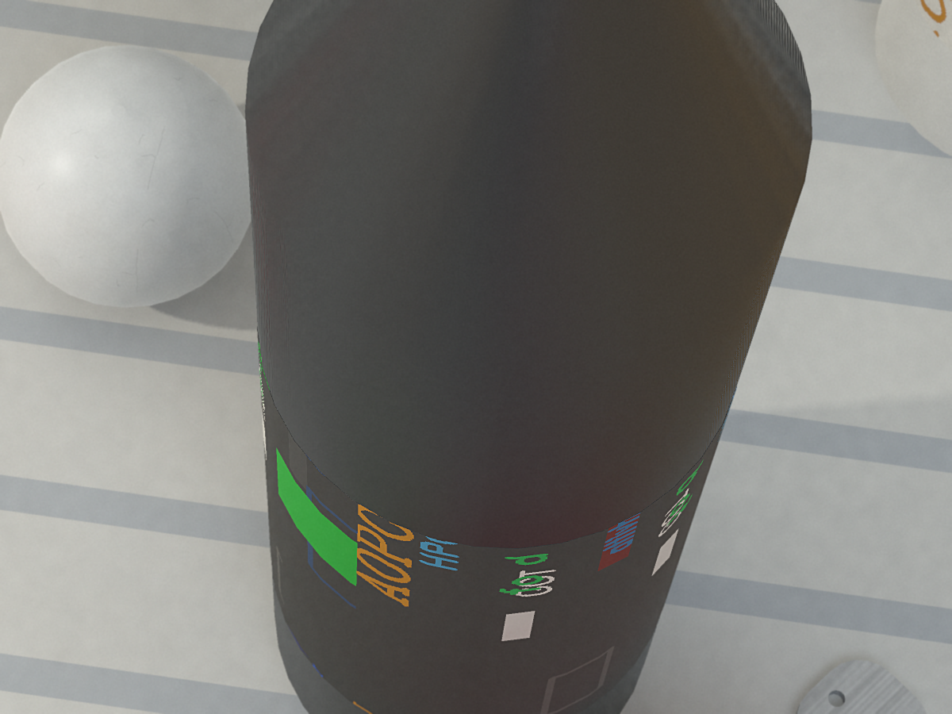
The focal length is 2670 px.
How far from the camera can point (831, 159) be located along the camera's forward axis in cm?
68.0

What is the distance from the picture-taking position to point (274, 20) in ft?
1.349

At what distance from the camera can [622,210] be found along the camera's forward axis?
15.02 inches

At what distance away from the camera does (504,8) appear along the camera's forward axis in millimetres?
361

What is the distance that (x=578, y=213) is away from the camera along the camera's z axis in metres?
0.380

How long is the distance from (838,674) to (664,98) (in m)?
0.274

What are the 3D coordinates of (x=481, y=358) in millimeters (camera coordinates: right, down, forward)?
(1, 0, 396)

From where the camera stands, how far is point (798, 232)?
671 millimetres

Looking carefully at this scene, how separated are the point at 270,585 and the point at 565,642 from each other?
0.405 ft

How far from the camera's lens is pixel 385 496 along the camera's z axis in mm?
457

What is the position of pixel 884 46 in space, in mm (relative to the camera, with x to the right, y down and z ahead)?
(105, -79, 684)

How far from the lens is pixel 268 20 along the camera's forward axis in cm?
41.4

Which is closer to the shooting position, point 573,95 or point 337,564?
point 573,95

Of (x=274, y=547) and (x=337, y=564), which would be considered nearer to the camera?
(x=337, y=564)

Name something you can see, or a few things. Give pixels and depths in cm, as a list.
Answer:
- ball [125,176]: 60.2 cm

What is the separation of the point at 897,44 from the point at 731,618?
0.155 metres

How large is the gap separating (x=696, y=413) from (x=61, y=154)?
215mm

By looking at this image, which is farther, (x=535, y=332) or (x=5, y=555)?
(x=5, y=555)
